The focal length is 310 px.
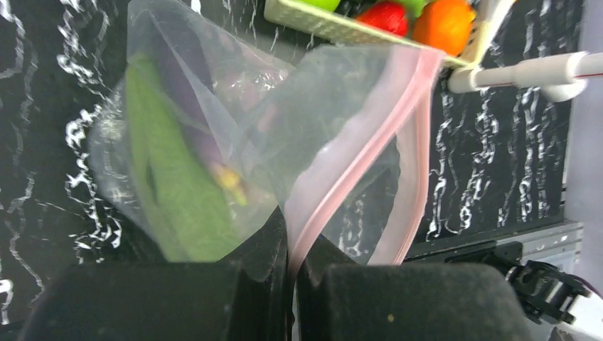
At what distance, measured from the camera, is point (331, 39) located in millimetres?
406

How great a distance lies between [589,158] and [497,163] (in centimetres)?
26.1

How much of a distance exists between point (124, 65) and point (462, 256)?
0.612 meters

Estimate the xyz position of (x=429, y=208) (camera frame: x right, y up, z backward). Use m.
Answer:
(0.226, -0.059, -0.519)

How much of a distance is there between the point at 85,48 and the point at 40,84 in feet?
0.190

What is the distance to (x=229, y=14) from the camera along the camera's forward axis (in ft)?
1.195

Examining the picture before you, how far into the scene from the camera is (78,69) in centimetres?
32.1

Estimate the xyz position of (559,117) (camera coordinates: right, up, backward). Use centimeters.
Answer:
(52.3, 11.1, -60.3)

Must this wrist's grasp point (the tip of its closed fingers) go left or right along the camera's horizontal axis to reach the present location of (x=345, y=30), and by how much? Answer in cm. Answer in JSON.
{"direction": "right", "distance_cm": 6.0}

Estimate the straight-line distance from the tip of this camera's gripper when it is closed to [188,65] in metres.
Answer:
0.228

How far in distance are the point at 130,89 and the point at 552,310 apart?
2.082 ft

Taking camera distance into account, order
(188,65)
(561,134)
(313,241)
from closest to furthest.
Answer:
(313,241) → (188,65) → (561,134)

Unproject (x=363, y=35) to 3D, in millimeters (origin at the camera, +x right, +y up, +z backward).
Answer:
(80, 164, -365)

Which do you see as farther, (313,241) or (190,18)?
(190,18)

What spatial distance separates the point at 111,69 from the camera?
0.331 meters

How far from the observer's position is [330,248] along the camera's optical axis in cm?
9.0

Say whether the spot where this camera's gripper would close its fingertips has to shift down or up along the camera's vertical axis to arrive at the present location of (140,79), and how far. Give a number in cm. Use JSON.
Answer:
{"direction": "up", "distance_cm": 11.5}

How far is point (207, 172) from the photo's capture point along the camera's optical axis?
0.973 ft

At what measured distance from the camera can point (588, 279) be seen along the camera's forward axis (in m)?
0.672

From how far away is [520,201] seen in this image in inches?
23.69

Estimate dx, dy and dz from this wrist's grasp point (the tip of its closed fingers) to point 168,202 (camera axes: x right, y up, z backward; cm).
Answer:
(-12.8, -1.2, -16.4)

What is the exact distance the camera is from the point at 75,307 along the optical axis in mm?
31

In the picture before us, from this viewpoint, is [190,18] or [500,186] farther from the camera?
[500,186]

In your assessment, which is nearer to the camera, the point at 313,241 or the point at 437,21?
the point at 313,241

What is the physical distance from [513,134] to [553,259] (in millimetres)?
324

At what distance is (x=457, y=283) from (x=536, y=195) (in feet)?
2.462

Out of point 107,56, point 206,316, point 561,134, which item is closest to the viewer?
point 206,316
